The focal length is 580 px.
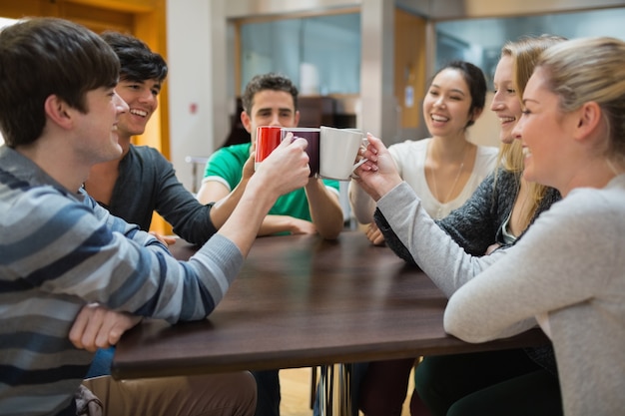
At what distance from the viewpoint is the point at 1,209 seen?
838 millimetres

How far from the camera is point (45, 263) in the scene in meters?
0.83

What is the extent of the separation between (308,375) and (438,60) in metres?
2.54

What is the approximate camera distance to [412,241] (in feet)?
3.77

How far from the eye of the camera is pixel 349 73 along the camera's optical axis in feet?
14.1

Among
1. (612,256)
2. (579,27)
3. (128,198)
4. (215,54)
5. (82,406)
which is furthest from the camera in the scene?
(215,54)

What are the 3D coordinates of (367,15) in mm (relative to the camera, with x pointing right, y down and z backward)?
(359, -1247, -3768)

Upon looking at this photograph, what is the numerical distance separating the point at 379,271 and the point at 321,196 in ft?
1.41

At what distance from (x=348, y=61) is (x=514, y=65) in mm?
3082

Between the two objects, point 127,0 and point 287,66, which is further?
point 287,66

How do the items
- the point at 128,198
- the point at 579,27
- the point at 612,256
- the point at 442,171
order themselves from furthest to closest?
the point at 579,27 > the point at 442,171 > the point at 128,198 > the point at 612,256

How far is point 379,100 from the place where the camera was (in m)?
3.80

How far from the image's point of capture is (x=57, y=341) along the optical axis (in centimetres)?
91

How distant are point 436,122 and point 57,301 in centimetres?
157

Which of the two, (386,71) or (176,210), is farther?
(386,71)

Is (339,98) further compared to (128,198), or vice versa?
(339,98)

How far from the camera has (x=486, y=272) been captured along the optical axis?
0.90 m

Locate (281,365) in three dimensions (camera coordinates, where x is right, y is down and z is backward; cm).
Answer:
(-4, 22, -83)

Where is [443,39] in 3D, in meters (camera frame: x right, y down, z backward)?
(0.94, -1.21, -4.16)

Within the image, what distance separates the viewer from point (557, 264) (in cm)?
82

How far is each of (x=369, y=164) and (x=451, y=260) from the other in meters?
0.27

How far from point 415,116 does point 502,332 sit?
3484mm

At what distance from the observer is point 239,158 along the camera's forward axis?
213 centimetres
